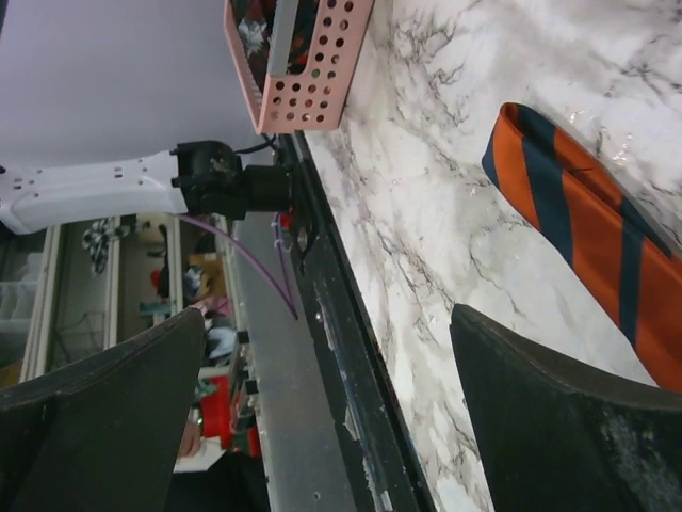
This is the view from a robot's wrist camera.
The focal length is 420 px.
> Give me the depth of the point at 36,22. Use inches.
I'd estimate 22.9 in.
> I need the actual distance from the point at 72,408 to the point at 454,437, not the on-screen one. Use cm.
About 25.4 cm, straight-line.
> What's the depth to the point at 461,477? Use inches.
Estimated at 10.7 in.
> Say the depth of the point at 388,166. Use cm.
Roughly 34.3 cm from the viewpoint.
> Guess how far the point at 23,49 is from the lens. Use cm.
Maybe 60.4 cm.
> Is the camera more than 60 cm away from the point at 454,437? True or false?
false
